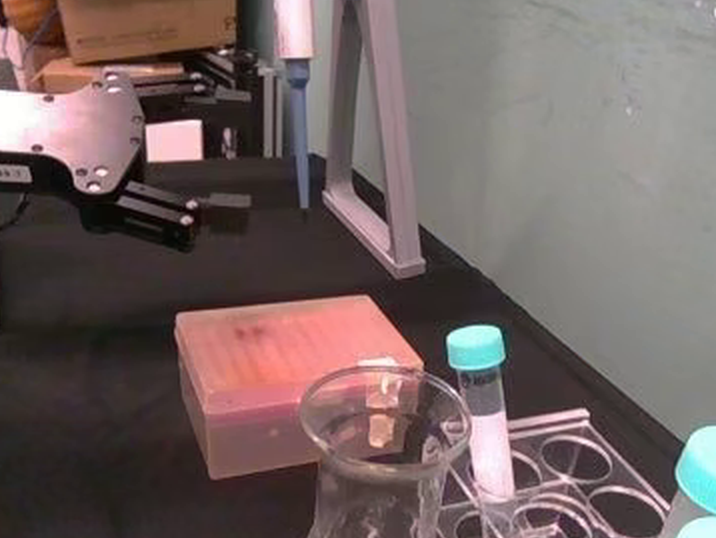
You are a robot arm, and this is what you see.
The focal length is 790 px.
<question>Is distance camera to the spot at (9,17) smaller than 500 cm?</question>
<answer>Yes</answer>
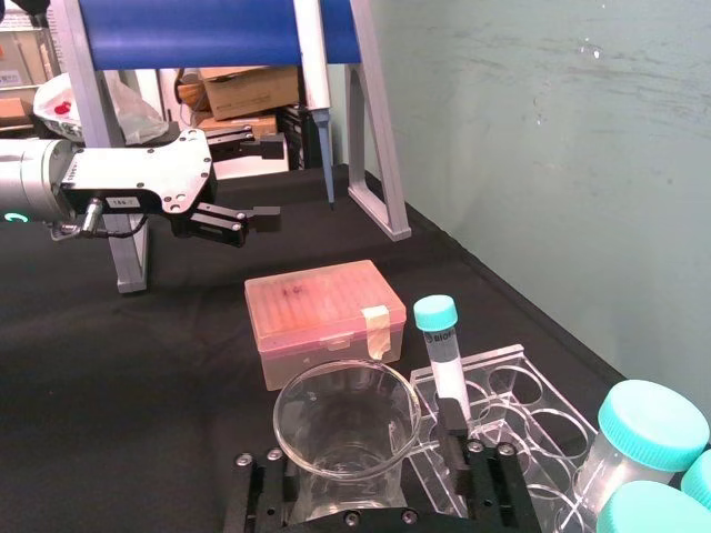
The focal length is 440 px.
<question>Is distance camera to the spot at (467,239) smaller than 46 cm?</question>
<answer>No</answer>
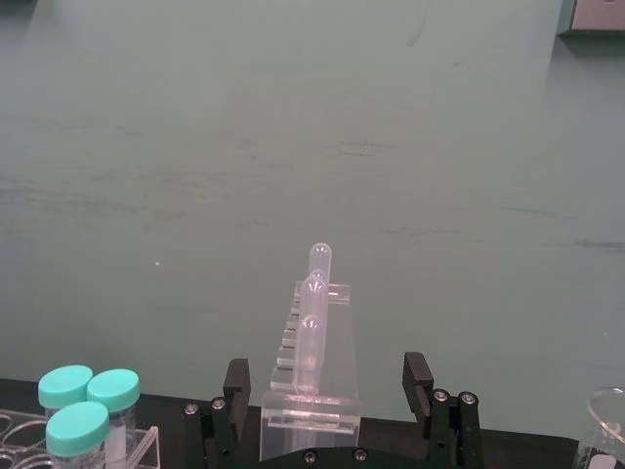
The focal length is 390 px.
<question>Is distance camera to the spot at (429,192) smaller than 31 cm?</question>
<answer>No</answer>
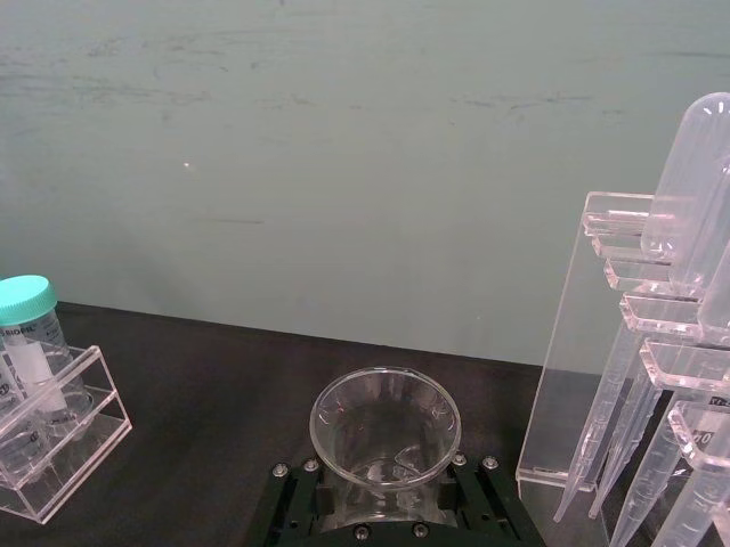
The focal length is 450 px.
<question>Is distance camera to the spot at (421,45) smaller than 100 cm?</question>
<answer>Yes</answer>
